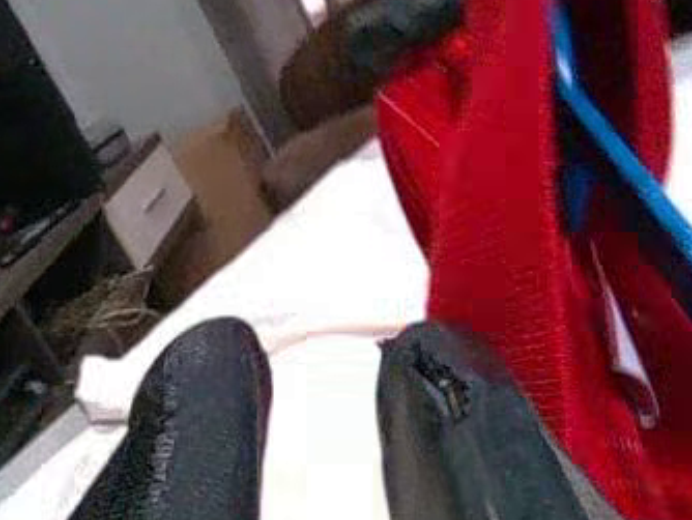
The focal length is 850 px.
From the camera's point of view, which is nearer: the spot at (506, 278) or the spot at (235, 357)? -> spot at (235, 357)
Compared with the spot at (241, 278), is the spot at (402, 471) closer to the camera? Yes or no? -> Yes
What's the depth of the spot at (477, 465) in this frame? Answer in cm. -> 7.0
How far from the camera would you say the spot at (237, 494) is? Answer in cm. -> 6.5
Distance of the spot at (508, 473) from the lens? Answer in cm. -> 6.9
